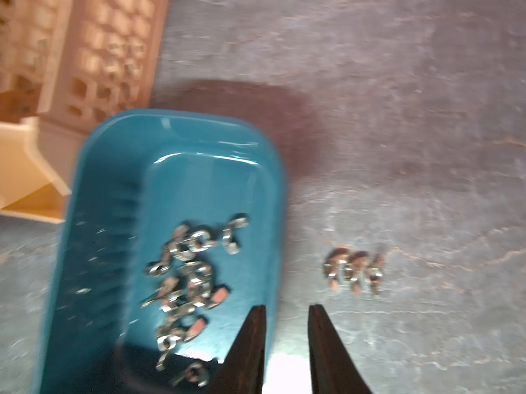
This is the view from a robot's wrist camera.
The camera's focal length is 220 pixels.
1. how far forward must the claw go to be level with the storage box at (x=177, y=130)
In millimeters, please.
131mm
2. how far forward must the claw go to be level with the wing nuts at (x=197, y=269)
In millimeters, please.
96mm
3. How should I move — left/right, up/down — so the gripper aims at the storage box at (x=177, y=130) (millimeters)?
left by 94mm and up by 48mm
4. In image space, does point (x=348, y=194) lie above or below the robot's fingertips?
above
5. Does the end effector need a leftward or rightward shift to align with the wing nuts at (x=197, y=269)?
left
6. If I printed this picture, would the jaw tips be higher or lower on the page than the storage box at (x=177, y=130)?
lower
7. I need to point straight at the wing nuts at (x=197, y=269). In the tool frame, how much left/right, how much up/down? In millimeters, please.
left by 84mm and down by 68mm
